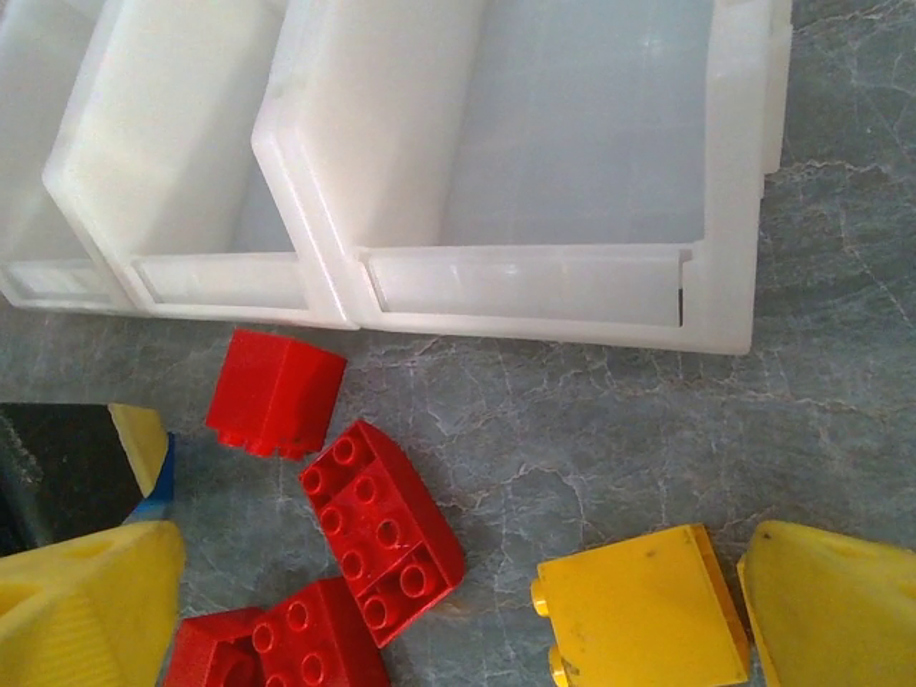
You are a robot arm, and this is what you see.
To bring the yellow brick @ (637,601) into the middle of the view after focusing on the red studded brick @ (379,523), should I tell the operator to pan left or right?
right
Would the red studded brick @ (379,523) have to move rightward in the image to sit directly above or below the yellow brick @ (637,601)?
yes
